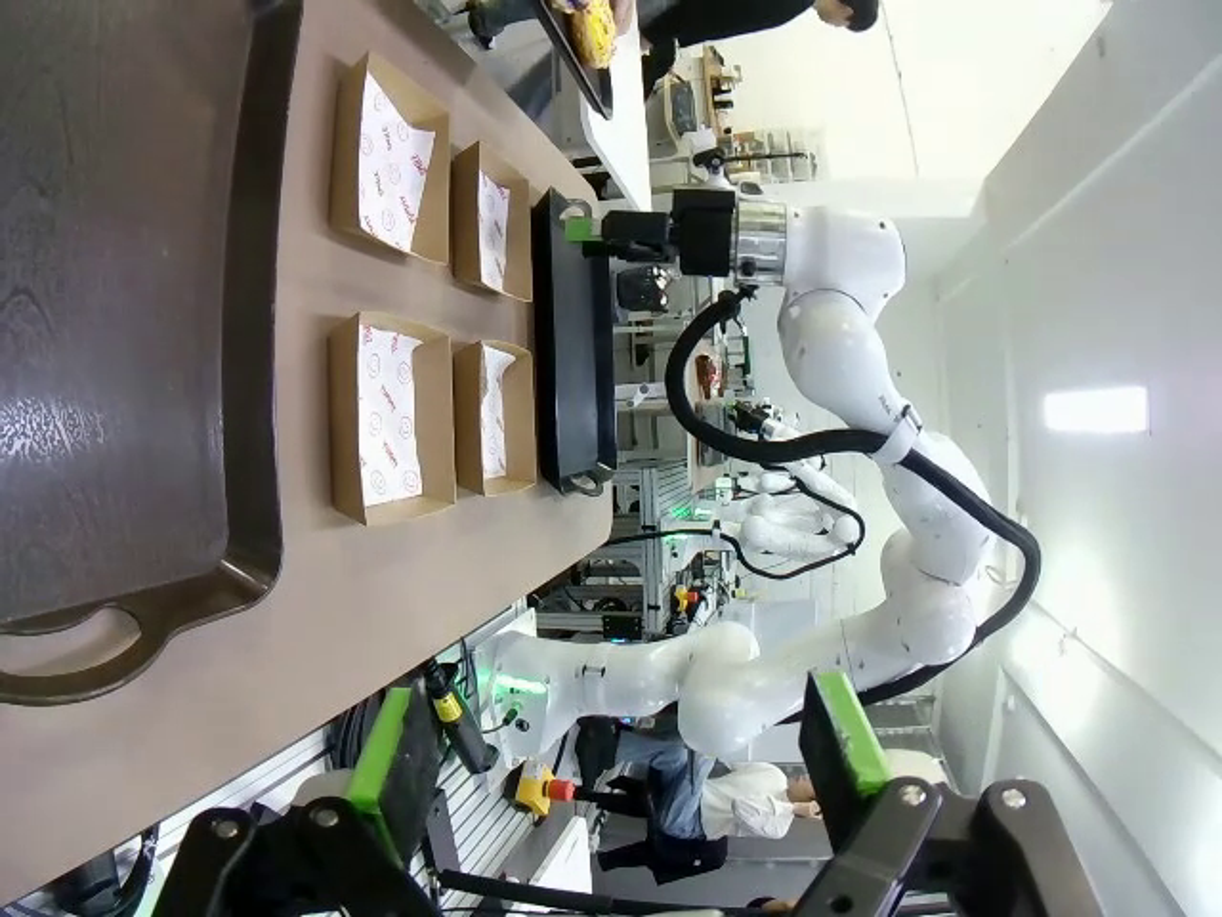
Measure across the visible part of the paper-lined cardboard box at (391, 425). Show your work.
True span ≈ 15.8 cm
Edges: (388, 315), (394, 521)
Span in pixels = sqrt((394 - 388)^2 + (521 - 315)^2) = 206 px
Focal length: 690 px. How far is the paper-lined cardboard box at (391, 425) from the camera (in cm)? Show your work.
Depth = focal length * true span / span in pixels = 690 * 15.8 / 206 = 52.9 cm
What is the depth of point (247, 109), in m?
0.333
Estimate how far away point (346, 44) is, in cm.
43.2
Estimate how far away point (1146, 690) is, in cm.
196.9
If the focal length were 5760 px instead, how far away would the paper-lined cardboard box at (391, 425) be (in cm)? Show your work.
Depth = focal length * true span / span in pixels = 5760 * 15.8 / 206 = 441.8 cm
